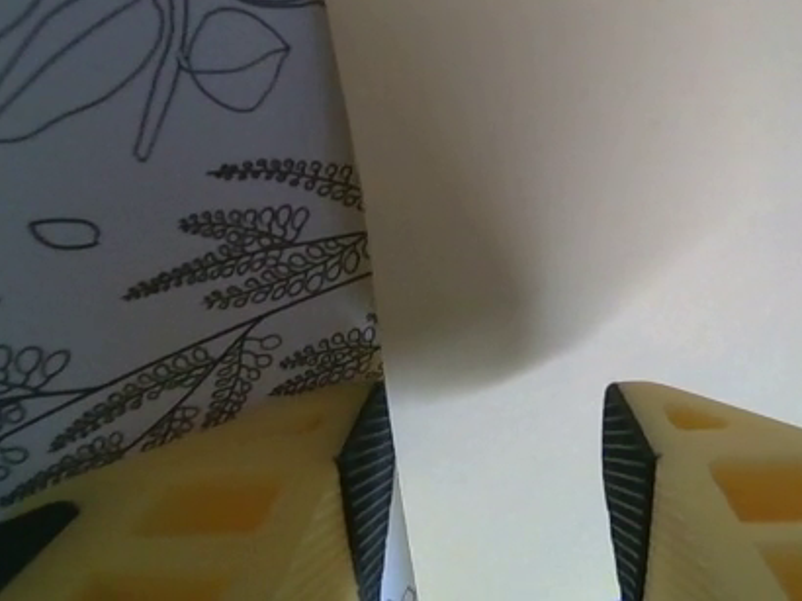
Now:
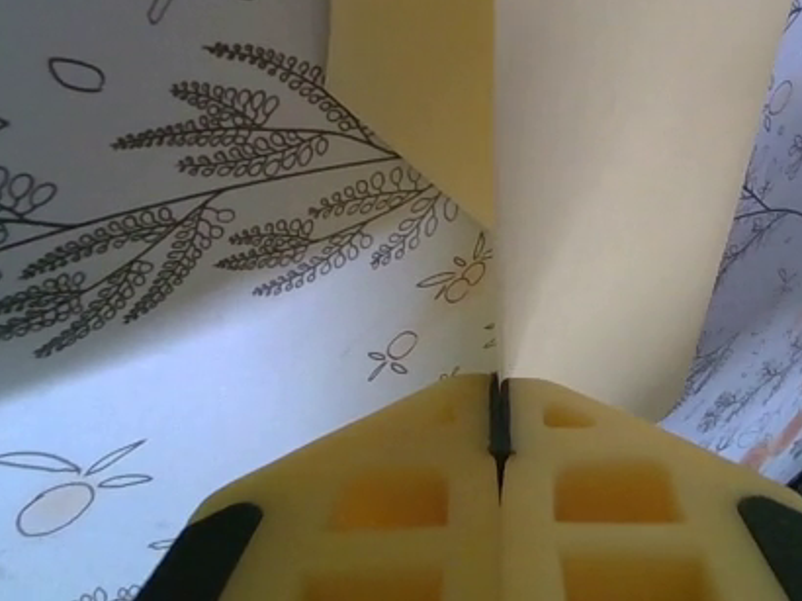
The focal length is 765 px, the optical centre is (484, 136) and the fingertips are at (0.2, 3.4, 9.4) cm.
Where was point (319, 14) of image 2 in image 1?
[336, 108]
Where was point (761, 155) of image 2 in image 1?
out of view
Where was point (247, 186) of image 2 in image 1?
[289, 308]
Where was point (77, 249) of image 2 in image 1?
[107, 410]
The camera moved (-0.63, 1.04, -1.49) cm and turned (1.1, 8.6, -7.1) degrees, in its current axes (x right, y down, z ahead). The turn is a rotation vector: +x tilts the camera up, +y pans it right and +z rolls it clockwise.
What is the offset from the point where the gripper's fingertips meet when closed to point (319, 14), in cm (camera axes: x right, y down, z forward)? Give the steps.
Same point in image 1: (336, 108)
Lens distortion: small
Corrected for the turn = (336, 108) rotated by (-1.1, -8.6, 7.1) degrees = (217, 96)
Parallax in x = 217 - 319 = -102 px
Pixels from centre = 217 - 484 = -267 px
Depth = (focal length * move right - pixels from centre * move ahead) / parallax = (765 * (-0.63) - (-267) * (-1.49)) / (-102) = (-481.95 - 397.83) / (-102) = -879.78 / (-102) = 8.6 cm
Right of the camera = (x - centre x) * depth / focal length = (319 - 484) * 8.6 / 765 = -1.9 cm
Down from the camera = (y - centre y) * depth / focal length = (14 - 136) * 8.6 / 765 = -1.4 cm
Offset = (right, down, depth) - fingertips = (-1.9, -1.4, 8.6) - (0.2, 3.4, 9.4) = (-2.1, -4.8, -0.8) cm
Between the fingers? no
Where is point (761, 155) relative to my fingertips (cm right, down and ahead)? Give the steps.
Same point in image 1: out of view, so can't triangulate
Depth by eye ~ 18.8 cm
Right of the camera = (x - centre x) * depth / focal length = (761 - 484) * 18.8 / 765 = 6.8 cm
Down from the camera = (y - centre y) * depth / focal length = (155 - 136) * 18.8 / 765 = 0.5 cm
Offset = (right, down, depth) - fingertips = (6.8, 0.5, 18.8) - (0.2, 3.4, 9.4) = (6.6, -2.9, 9.4) cm
Between the fingers? no
